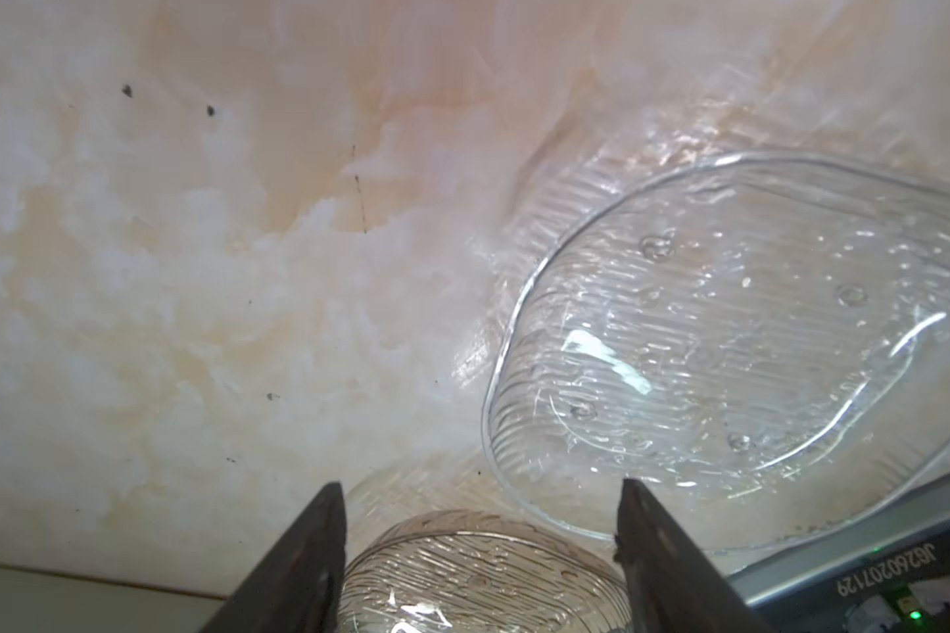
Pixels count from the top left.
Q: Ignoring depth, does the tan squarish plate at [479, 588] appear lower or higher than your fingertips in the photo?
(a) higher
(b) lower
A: b
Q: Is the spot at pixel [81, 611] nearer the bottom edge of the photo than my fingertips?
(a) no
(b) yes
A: b
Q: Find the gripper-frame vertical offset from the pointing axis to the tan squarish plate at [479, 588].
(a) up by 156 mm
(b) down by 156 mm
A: b
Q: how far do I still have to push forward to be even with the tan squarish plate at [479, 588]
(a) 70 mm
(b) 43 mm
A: a
